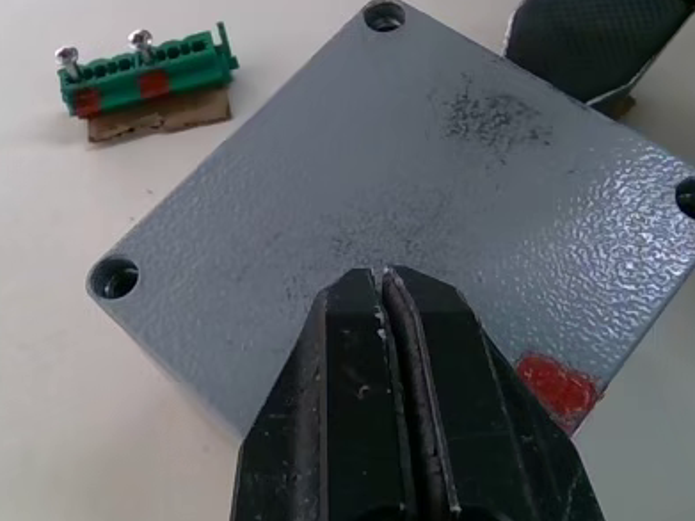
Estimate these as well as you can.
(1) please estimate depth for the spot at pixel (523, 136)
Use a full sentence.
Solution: Measured from the camera, the spot at pixel (523, 136) is 11.9 centimetres away.
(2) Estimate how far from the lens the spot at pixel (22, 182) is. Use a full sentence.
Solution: The range from the camera to the spot at pixel (22, 182) is 19.5 centimetres.
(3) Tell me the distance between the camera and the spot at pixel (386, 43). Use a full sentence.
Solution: The z-distance from the camera to the spot at pixel (386, 43) is 13.0 centimetres.
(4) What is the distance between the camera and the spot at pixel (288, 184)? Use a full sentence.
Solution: The distance from the camera to the spot at pixel (288, 184) is 11.8 centimetres.
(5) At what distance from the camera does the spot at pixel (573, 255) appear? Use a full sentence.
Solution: Along the camera's viewing axis, the spot at pixel (573, 255) is 10.9 centimetres out.
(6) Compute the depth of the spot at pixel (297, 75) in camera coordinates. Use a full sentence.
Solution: In camera coordinates, the spot at pixel (297, 75) has a depth of 12.9 centimetres.
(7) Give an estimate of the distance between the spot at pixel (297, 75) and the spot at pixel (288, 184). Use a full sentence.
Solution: The straight-line distance between the spot at pixel (297, 75) and the spot at pixel (288, 184) is 2.4 centimetres.
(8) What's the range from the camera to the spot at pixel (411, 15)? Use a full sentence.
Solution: The distance between the lens and the spot at pixel (411, 15) is 13.3 centimetres.
